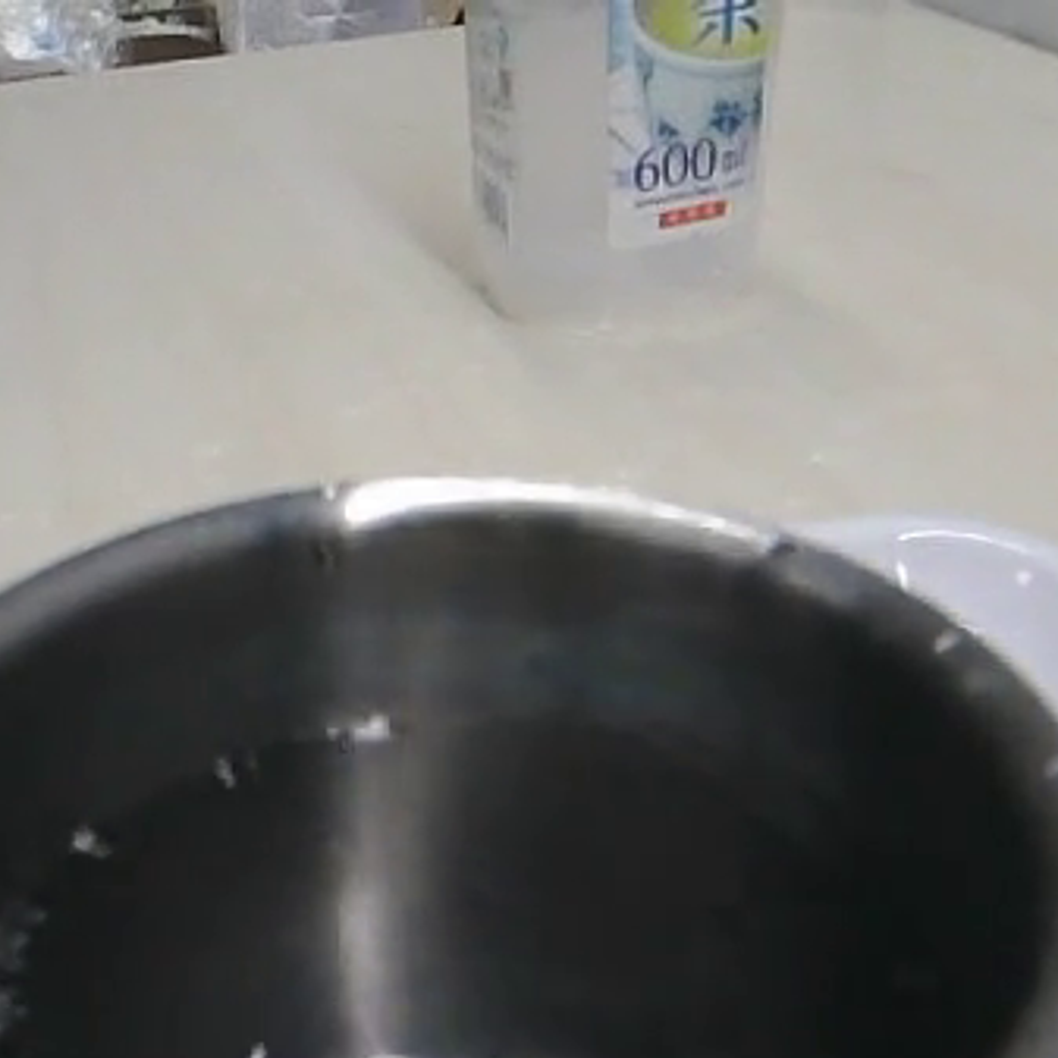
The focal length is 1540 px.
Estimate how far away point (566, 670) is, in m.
0.127
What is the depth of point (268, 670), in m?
0.127
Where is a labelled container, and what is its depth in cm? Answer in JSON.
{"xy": [626, 139], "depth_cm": 34.7}
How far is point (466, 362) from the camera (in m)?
0.365
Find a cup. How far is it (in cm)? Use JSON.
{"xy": [453, 940], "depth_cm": 13.7}
